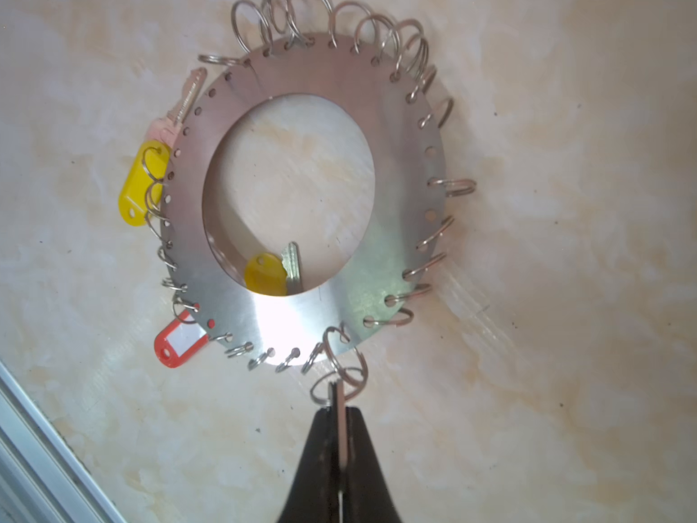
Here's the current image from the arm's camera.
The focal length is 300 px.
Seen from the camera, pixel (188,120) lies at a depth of 0.15 metres.
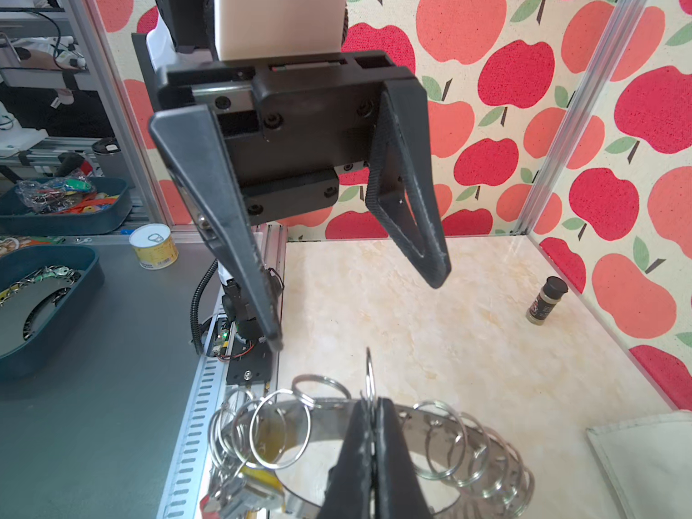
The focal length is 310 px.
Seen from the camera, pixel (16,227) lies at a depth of 0.74 metres.
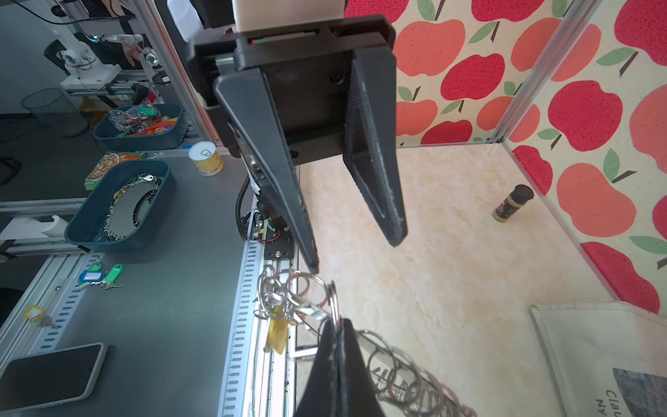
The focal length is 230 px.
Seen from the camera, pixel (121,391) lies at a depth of 0.42 metres.
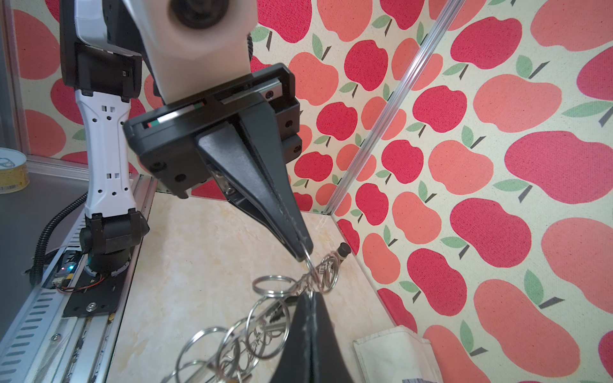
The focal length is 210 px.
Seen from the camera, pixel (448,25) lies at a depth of 0.75 metres.
